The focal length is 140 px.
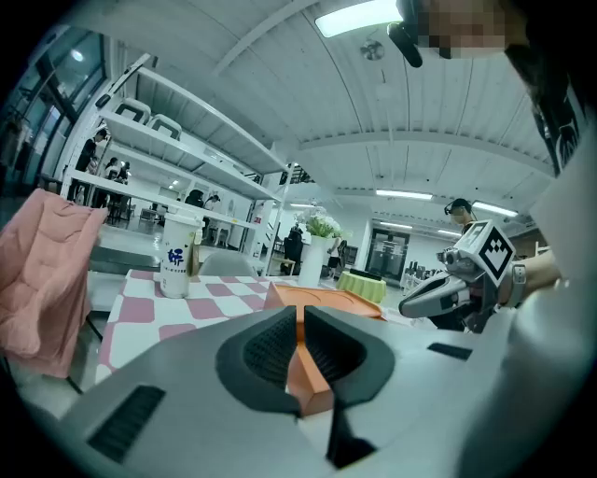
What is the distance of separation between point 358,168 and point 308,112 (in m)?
1.637

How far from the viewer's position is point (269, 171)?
6.192ft

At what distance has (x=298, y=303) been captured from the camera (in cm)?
26.5

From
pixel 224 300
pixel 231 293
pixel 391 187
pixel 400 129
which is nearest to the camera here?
pixel 224 300

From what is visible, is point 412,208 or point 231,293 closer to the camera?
point 231,293

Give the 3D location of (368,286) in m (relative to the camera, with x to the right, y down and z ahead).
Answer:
(0.827, 0.568, 1.514)

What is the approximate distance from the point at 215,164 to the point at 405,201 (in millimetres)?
4402

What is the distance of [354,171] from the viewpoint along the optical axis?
2.962 m

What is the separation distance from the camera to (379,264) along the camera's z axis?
181.61 inches

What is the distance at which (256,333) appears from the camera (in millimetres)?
64

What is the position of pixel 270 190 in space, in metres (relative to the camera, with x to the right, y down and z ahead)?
(-0.420, -0.717, 2.064)

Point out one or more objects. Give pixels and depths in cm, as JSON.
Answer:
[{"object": "box", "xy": [326, 299], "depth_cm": 32.2}]

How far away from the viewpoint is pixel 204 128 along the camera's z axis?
107.7 cm

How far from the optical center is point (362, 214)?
4334mm

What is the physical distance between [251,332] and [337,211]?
485.3 cm

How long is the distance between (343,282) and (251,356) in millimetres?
1805

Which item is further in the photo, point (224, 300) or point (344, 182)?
point (344, 182)

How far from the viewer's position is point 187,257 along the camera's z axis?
24.8 cm
